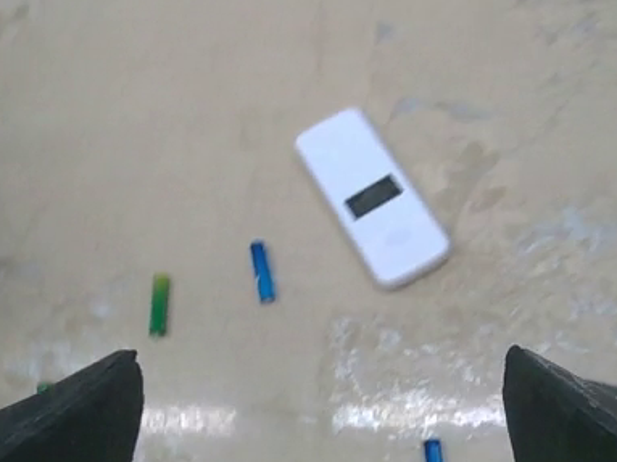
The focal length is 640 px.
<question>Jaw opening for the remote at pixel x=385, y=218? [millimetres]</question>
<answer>That'd be about 53 millimetres.</answer>
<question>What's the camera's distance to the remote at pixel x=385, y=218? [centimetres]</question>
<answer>Its depth is about 41.7 centimetres.</answer>
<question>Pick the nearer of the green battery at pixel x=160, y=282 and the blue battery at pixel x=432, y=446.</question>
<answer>Should be the blue battery.</answer>
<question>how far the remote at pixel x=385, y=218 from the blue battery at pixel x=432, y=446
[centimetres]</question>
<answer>approx 14.8 centimetres</answer>
